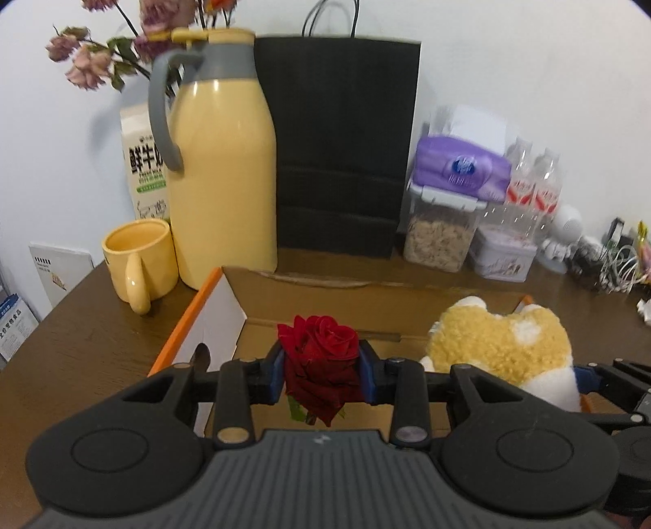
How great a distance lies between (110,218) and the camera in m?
0.635

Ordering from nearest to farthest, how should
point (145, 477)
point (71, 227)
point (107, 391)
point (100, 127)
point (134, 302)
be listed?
point (145, 477)
point (107, 391)
point (134, 302)
point (100, 127)
point (71, 227)

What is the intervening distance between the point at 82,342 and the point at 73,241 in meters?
0.671

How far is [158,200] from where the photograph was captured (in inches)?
16.14

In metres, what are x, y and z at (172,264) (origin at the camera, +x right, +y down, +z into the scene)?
(-0.192, -0.010, 0.354)

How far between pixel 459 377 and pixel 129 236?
16.36 inches

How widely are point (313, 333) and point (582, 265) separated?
0.638 m

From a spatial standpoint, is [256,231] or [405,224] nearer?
[256,231]

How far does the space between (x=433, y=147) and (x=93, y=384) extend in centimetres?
49.3

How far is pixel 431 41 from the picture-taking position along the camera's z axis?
1.214 ft

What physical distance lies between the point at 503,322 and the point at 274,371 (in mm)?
142

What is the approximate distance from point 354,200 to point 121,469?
425mm

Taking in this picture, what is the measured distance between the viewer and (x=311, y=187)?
0.433 metres

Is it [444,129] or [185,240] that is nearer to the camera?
[185,240]

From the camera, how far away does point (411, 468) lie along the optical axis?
4.8 centimetres

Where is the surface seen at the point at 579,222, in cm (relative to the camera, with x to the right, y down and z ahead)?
(49.4, -9.5, 42.6)

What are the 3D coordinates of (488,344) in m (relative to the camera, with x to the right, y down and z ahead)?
(0.097, 0.043, 0.157)

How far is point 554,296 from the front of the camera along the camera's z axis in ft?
1.337

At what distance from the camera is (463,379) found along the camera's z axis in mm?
85

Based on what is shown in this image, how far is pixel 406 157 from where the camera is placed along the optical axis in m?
0.385

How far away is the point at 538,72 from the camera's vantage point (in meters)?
0.351

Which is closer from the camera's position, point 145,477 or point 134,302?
point 145,477

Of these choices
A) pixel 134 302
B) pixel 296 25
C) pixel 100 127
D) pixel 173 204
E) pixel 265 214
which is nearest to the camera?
pixel 134 302
